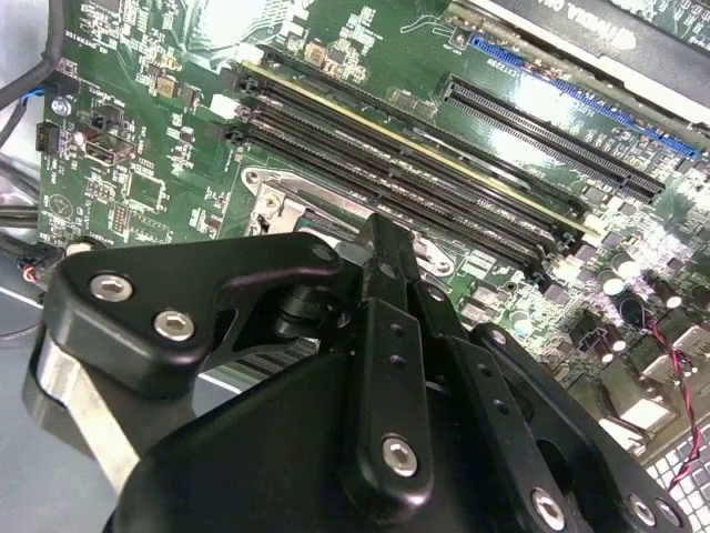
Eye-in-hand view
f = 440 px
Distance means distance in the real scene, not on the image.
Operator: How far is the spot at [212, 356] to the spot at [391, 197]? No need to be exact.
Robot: Around 11 cm
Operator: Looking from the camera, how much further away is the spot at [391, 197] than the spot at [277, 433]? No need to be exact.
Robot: Around 12 cm
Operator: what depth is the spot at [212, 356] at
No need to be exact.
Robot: Around 10 cm
